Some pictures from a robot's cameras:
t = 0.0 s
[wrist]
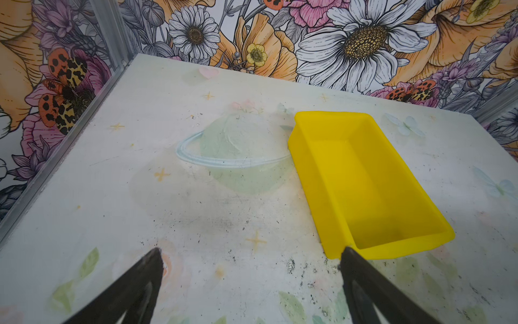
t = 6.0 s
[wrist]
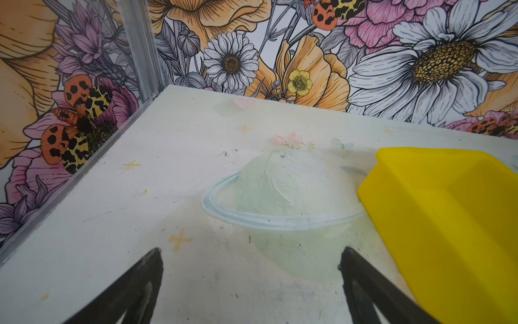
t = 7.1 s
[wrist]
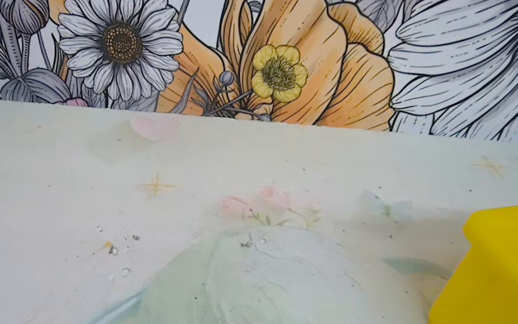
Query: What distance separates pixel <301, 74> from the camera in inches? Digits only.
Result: 17.9
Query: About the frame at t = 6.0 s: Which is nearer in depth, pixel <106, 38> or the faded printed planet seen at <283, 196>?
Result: faded printed planet seen at <283, 196>
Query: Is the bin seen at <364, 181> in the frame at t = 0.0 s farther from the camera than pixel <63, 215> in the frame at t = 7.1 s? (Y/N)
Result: Y
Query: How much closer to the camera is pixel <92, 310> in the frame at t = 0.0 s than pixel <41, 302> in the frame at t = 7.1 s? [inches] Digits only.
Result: 6.5
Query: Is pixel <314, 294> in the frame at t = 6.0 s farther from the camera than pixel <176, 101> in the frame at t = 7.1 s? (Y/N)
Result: N
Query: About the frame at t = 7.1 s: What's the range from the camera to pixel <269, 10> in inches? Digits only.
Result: 16.5
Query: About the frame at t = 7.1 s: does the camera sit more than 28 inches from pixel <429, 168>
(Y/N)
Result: N
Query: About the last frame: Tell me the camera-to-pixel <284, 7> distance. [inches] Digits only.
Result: 16.5
